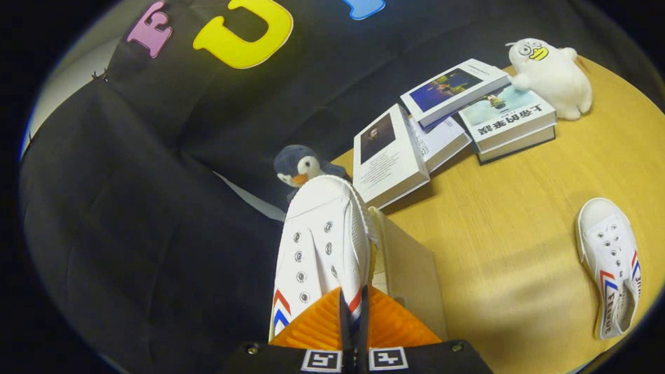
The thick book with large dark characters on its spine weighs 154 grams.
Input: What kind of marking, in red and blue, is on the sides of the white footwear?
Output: stripes
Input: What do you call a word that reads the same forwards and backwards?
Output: a palindrome
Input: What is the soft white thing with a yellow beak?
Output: a plush bird toy
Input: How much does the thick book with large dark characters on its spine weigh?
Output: 154 grams
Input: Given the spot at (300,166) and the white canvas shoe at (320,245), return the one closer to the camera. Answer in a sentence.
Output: I'd say the white canvas shoe.
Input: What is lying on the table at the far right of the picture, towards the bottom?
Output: It is a white shoe with red and blue markings.
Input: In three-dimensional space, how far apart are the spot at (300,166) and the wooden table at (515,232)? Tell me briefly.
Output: Looks like 437 millimetres.
